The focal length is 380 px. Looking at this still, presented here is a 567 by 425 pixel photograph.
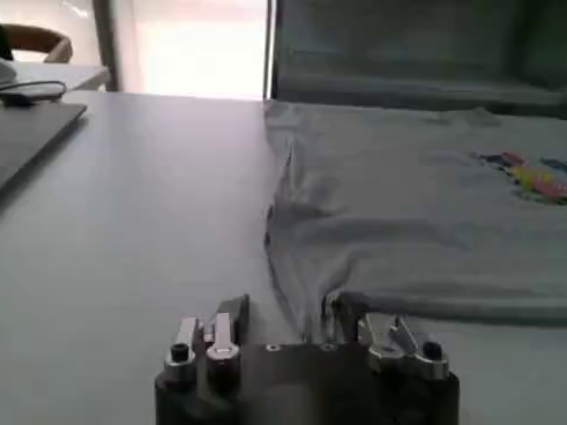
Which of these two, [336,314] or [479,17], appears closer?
[336,314]

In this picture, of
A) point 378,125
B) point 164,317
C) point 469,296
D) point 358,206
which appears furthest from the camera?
point 378,125

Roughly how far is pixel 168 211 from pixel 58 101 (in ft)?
1.25

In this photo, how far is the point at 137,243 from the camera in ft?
0.91

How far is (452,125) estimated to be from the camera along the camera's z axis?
0.59 m

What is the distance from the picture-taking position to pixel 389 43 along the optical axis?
1.46 meters

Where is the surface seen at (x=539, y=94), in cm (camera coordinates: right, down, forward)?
(80.1, -37.0, 121.3)

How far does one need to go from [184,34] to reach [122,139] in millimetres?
1346

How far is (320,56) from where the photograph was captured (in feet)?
4.55

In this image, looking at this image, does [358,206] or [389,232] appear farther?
[358,206]

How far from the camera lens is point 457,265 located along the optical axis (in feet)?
0.93

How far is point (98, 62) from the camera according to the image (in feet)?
5.47

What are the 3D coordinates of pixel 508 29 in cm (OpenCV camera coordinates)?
(84.6, -68.8, 145.7)

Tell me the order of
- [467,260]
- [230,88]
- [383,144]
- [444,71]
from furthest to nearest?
[230,88]
[444,71]
[383,144]
[467,260]

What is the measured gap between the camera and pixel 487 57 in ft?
4.93

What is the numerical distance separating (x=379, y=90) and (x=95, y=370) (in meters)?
1.14

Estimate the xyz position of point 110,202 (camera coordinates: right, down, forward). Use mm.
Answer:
(-148, -8, 321)

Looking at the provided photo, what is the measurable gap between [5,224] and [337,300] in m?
0.25

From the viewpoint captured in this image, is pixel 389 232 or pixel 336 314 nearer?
pixel 336 314

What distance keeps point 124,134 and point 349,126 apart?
0.30m

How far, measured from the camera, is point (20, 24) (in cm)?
146.6

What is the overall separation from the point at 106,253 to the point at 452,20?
5.157 feet

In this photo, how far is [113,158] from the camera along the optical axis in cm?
40.0
